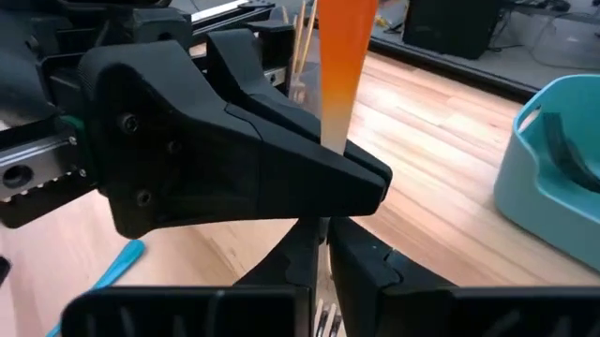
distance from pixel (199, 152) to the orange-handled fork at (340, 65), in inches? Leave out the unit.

2.0

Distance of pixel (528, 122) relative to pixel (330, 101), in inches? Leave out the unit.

10.6

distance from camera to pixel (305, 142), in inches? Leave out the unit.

3.5

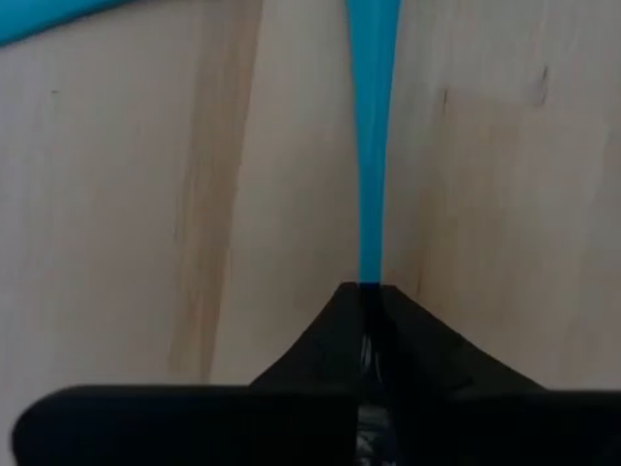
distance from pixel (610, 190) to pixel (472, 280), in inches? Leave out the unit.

1.6

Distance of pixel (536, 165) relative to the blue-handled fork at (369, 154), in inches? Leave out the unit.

1.6

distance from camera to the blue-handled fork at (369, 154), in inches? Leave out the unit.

3.9

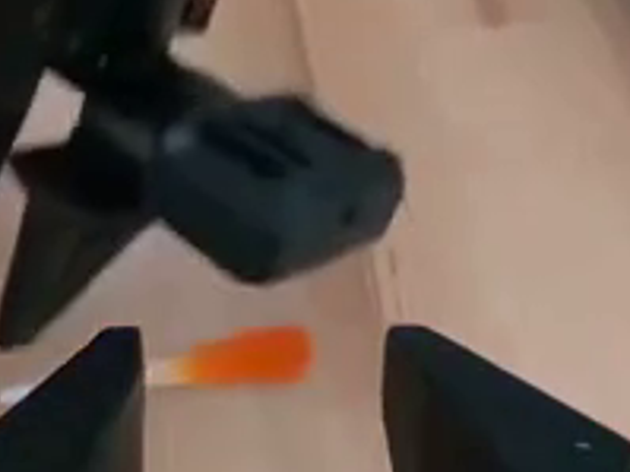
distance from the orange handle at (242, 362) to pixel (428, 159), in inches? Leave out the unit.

4.0

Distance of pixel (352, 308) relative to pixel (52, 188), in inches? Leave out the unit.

5.3

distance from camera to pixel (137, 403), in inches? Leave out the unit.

3.5

